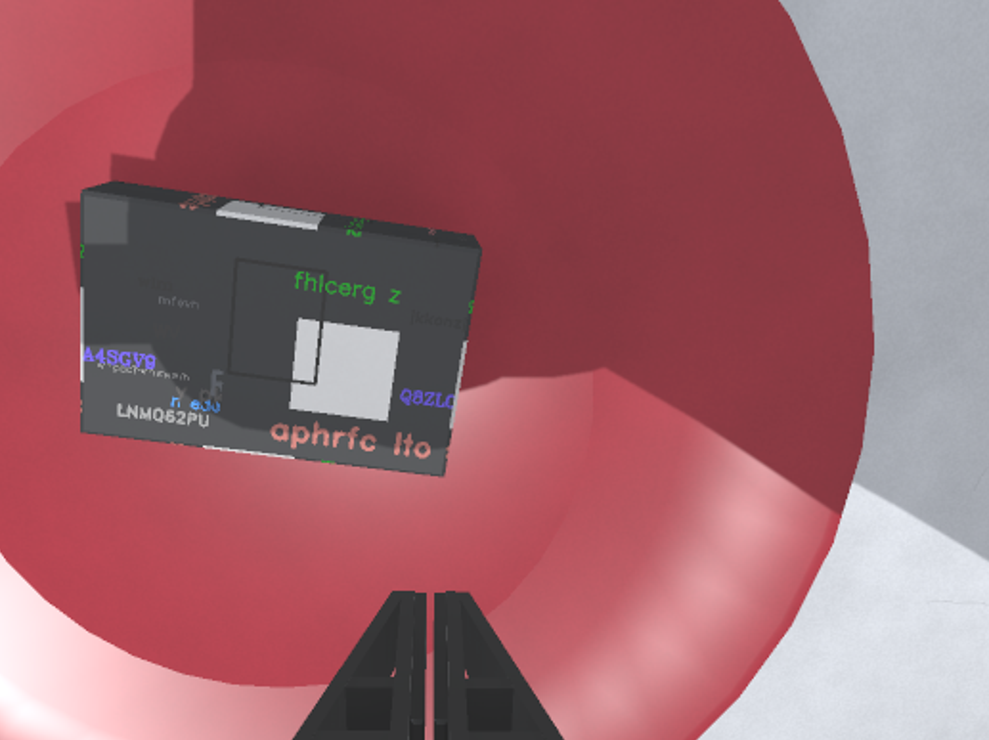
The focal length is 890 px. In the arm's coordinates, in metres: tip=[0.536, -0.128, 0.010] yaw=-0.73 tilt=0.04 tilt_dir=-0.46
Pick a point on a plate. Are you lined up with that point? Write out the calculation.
Plate: pixel (203, 586)
Spot straight below the gripper: (420, 467)
Offset right in the image ≈ -0.050 m
Offset up in the image ≈ -0.040 m
Image right, in the arm's axes = (cos(yaw), sin(yaw)) = (cos(-0.73), sin(-0.73)) = (0.745, -0.667)
Image up, in the arm's axes = (-sin(yaw), cos(yaw)) = (0.667, 0.745)
Move = offset right · image right + offset up · image up = -0.050 · (0.745, -0.667) + (-0.040) · (0.667, 0.745) = (-0.064, 0.004) m
New position = tip + move = (0.536, -0.128) + (-0.064, 0.004) = (0.472, -0.124) m
Distance to move = √((-0.064)² + 0.004²) = 0.064 m
Lined up (within 0.02 m)? 0.064 ≥ 0.02, so no
